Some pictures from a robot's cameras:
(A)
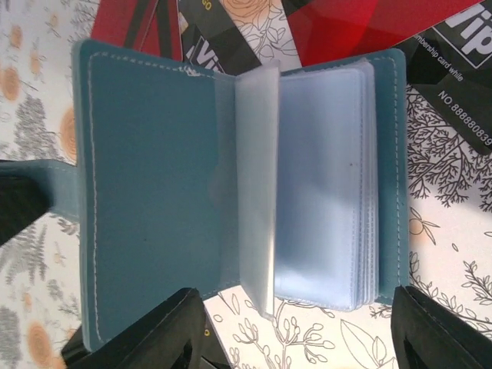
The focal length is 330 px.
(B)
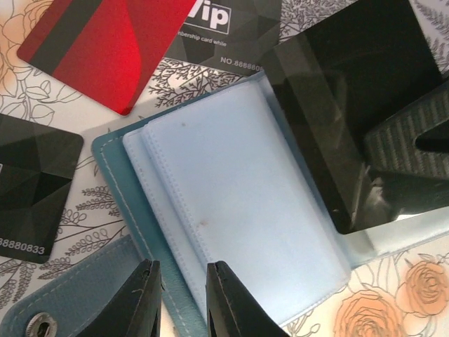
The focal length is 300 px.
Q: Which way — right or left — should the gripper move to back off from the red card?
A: right
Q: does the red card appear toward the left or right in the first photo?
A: right
